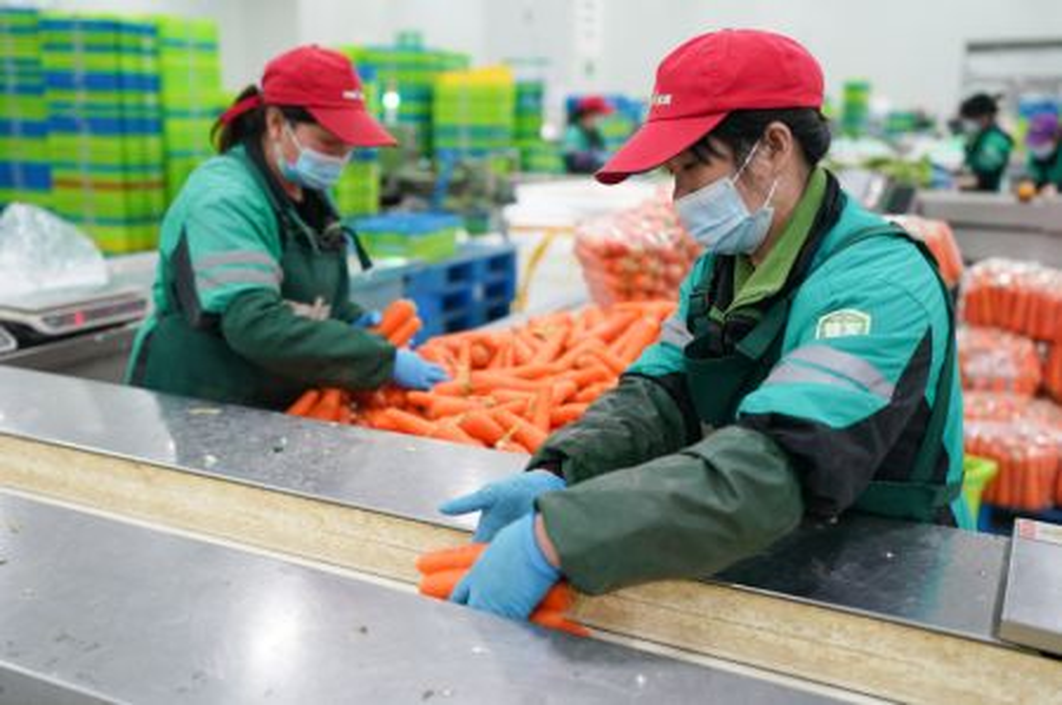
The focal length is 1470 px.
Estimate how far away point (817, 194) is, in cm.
162.5
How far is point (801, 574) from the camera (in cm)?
141.8
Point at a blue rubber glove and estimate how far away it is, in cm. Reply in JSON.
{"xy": [503, 501], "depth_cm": 151.1}
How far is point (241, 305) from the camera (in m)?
2.20
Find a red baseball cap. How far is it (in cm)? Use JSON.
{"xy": [716, 93], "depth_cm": 151.6}
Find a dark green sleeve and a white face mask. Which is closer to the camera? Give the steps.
Dark green sleeve: at (676, 512), depth: about 135.9 cm
White face mask: at (725, 215), depth: about 162.9 cm
Compare the depths: 135.9 < 162.9
Closer to the camera: dark green sleeve
